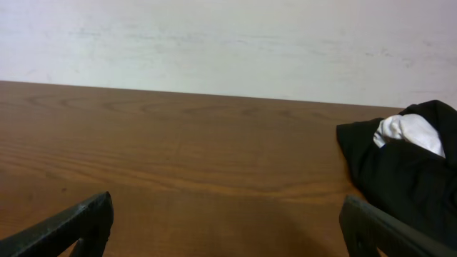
The lateral shift required before the jaws line up with the black garment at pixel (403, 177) is 10 inches right.
The fingertips would come level with the black garment after a forward move of 7 inches.
